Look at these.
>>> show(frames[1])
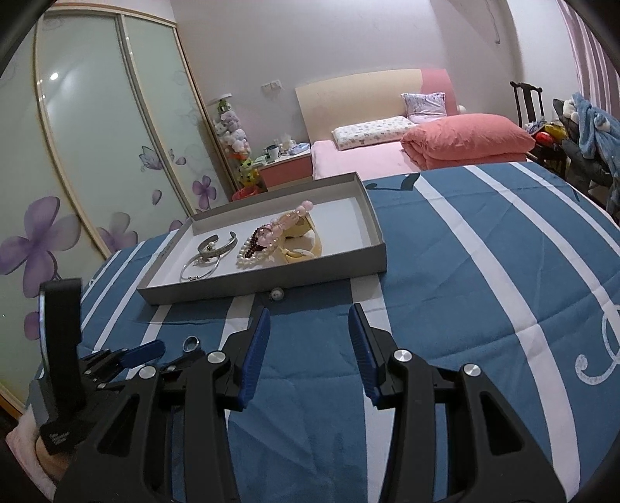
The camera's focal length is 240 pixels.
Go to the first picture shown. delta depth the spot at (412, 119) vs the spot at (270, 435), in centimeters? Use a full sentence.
From the camera, the spot at (412, 119) is more distant than the spot at (270, 435) by 152.3 centimeters.
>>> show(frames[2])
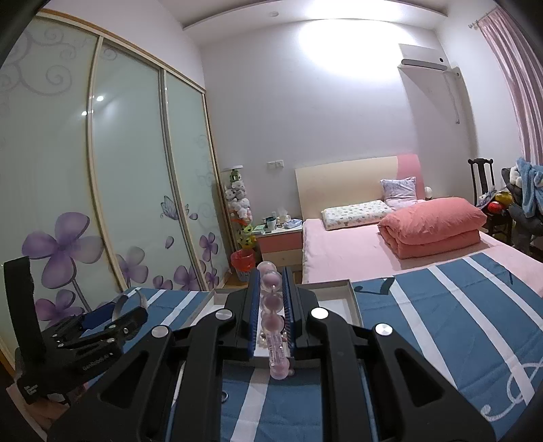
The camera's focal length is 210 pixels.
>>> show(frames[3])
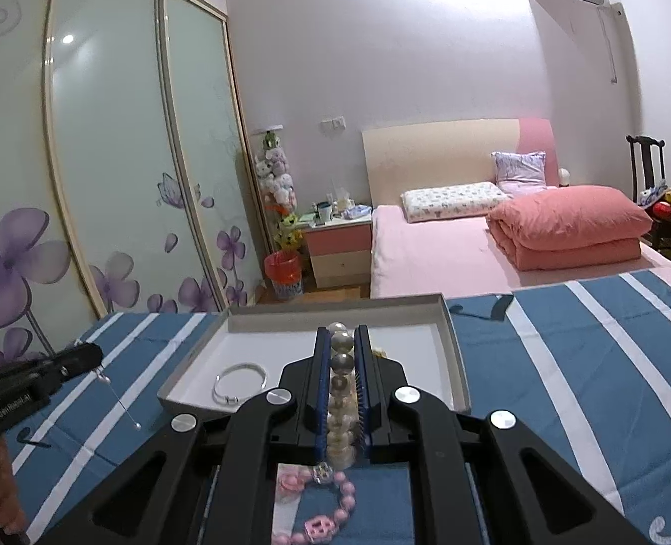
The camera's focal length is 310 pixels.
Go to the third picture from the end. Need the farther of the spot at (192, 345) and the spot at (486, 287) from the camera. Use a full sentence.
Measured from the camera, the farther of the spot at (192, 345) and the spot at (486, 287) is the spot at (192, 345).
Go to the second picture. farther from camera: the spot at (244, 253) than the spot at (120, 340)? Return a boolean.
true
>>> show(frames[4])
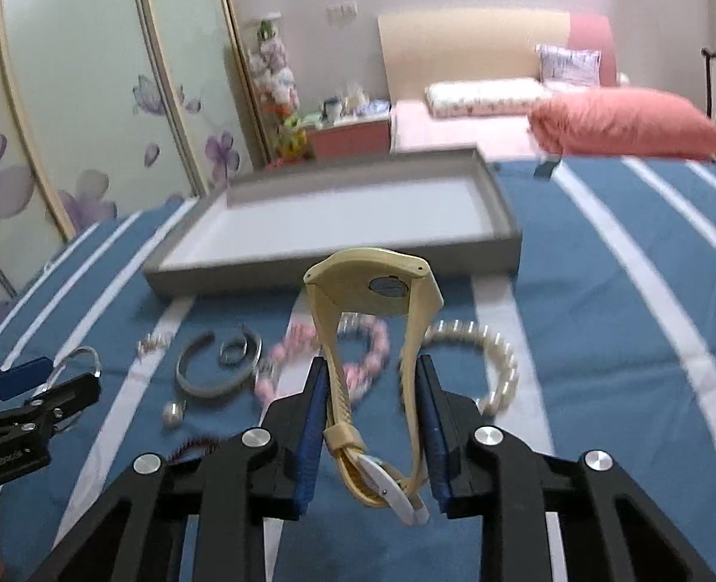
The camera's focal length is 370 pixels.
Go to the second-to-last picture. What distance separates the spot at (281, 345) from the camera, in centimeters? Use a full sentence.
The estimated depth of the spot at (281, 345) from the camera is 41.5 centimeters.
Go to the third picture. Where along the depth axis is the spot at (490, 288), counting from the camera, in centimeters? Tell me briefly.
The spot at (490, 288) is at a depth of 101.0 centimeters.
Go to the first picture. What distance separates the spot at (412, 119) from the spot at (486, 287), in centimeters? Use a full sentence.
The actual distance between the spot at (412, 119) and the spot at (486, 287) is close to 199.7 centimeters.
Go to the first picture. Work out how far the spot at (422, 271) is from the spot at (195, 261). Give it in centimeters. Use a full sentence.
The 3D distance between the spot at (422, 271) and the spot at (195, 261) comes to 31.9 centimeters.
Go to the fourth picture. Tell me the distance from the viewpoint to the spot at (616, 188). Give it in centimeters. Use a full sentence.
From the lens, the spot at (616, 188) is about 33.1 centimeters away.
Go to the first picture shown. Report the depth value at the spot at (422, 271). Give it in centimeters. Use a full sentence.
Looking through the camera, the spot at (422, 271) is about 21.5 centimeters away.
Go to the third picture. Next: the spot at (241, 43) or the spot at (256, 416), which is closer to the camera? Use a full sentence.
In the depth comparison of the spot at (241, 43) and the spot at (256, 416), the closer one is the spot at (256, 416).
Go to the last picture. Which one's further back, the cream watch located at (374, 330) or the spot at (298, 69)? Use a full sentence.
Seen from the camera, of the cream watch located at (374, 330) and the spot at (298, 69) the further one is the spot at (298, 69).
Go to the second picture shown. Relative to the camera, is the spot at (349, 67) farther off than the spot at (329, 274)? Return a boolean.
true
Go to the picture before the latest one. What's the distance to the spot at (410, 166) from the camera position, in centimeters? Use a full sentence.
The camera is separated from the spot at (410, 166) by 204.3 centimeters.
